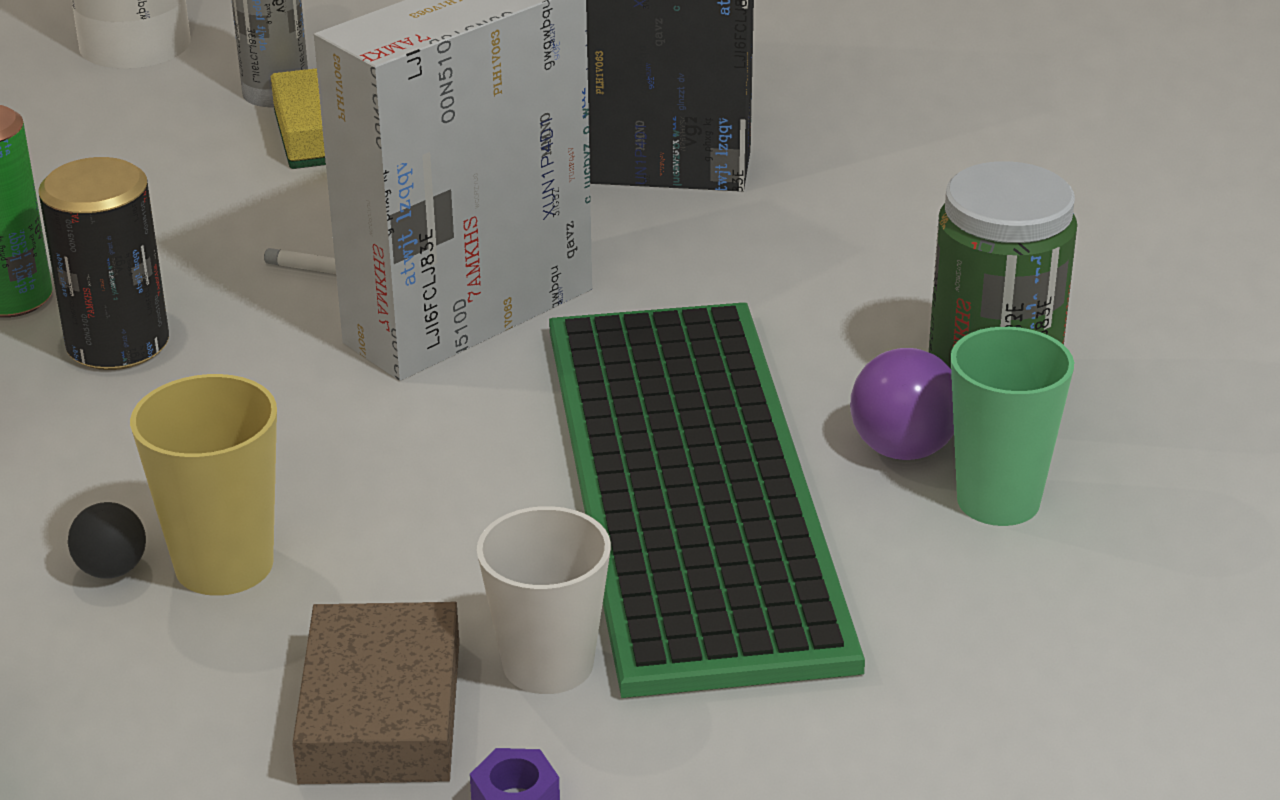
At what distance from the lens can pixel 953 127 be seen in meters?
1.758

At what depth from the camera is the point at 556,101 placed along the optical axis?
1.473 m

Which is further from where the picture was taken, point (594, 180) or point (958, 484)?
point (594, 180)

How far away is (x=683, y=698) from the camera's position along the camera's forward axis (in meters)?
1.236

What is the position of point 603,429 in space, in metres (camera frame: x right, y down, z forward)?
(-0.022, 0.018, 1.409)

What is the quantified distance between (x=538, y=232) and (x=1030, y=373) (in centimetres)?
34.3

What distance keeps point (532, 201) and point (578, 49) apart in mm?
101

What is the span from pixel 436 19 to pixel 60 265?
0.282 m

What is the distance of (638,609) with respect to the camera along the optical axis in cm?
127.0

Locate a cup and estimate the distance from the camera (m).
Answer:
(216,487), 1.257 m

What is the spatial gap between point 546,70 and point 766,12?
51.0cm

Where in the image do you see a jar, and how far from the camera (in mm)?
(1002, 253), 1362 mm

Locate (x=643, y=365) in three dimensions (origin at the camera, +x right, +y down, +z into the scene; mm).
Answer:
(2, -21, 1466)

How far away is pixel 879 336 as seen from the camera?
1522mm

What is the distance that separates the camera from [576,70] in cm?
147.3

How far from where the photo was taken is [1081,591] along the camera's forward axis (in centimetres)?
130.6

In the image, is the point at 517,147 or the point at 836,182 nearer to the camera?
the point at 517,147

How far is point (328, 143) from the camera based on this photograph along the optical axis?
1433 mm

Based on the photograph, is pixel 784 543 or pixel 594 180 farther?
pixel 594 180
